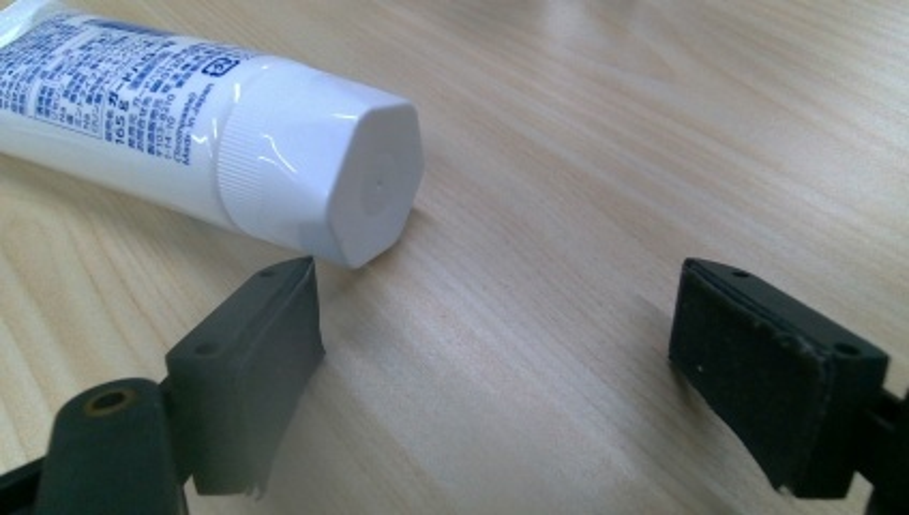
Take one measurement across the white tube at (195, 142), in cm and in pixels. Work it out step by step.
Actual size ≈ 3.5 cm
Endpoints: (175, 209), (226, 45)
Size in pixels = √((226 − 175)² + (209 − 45)²) = 172 px
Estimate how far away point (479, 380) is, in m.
0.10
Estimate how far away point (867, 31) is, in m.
0.15
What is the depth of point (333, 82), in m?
0.09
